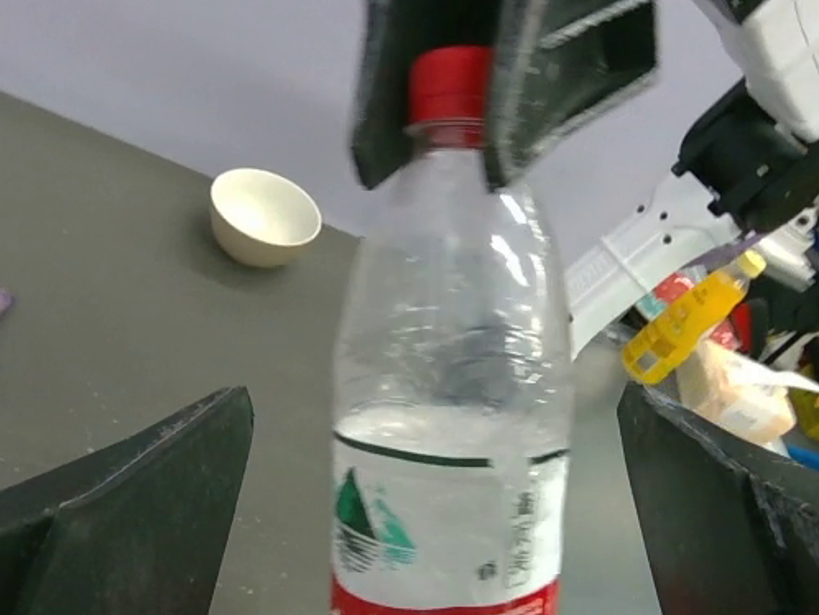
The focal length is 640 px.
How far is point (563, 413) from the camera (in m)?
0.167
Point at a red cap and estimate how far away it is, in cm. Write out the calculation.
Position in the image: (449, 78)
Edges: (450, 46), (450, 117)
Apparent span = 117 - 46 = 71 px
Actual span: about 1.8 cm
Distance from the camera = focal length * actual span / apparent span = 640 * 1.8 / 71 = 16.2 cm
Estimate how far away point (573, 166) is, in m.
0.802
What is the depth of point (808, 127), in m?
0.425
